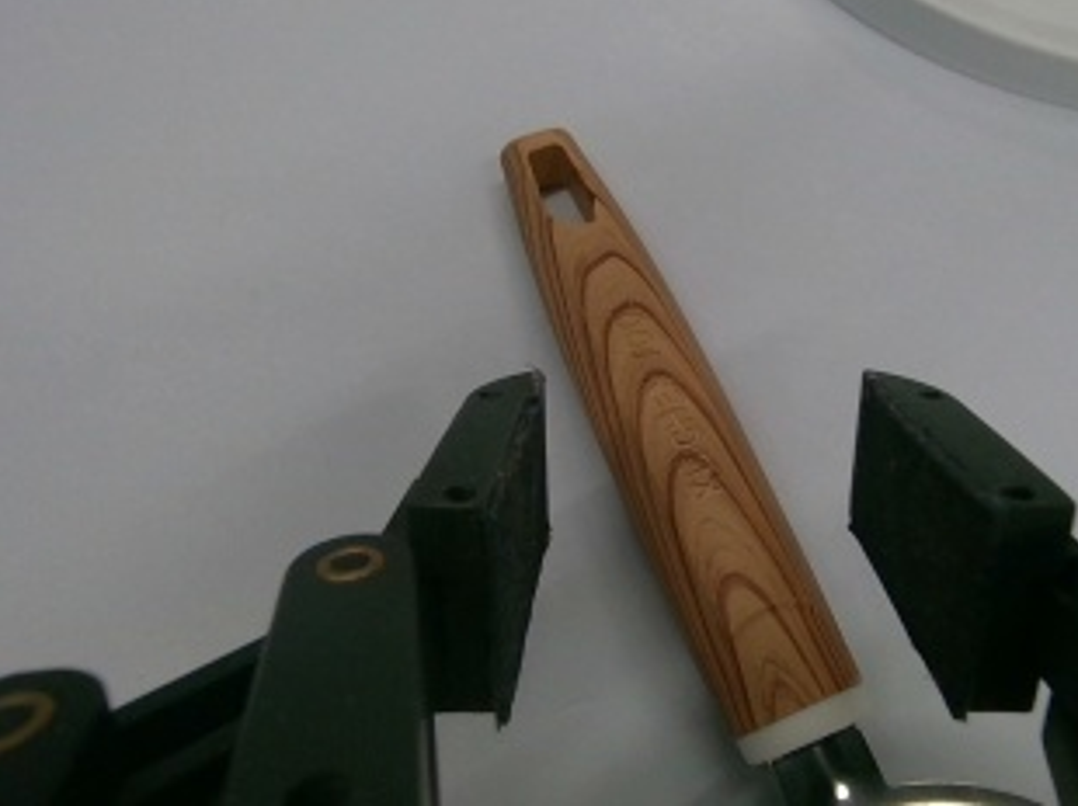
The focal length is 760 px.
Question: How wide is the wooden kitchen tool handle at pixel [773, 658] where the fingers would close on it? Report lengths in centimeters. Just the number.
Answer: 2.0

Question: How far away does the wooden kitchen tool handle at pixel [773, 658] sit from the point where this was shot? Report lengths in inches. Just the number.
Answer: 4.0

